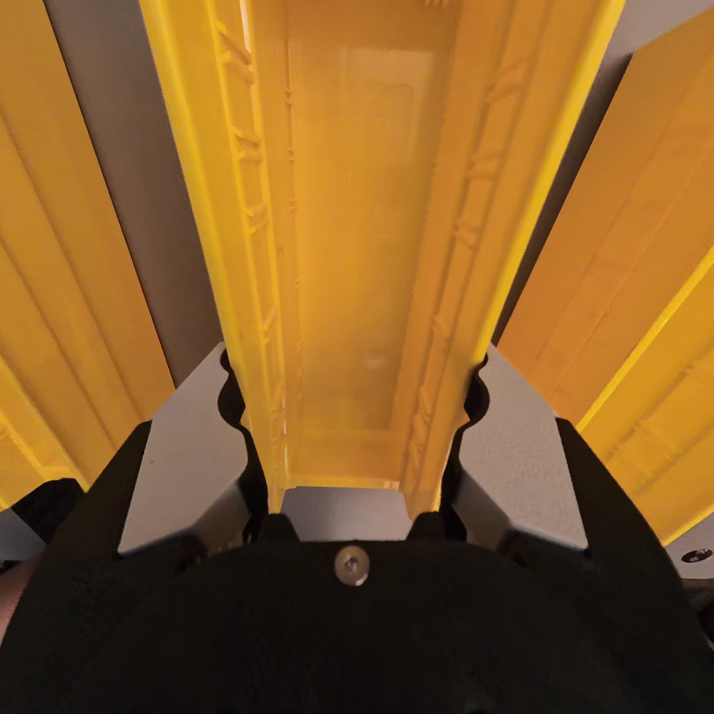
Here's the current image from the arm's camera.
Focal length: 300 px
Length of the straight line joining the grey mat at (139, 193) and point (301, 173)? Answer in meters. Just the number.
0.095
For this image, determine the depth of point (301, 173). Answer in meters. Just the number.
0.161
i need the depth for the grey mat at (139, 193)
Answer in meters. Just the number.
0.171
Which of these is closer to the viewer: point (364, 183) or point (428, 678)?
point (428, 678)
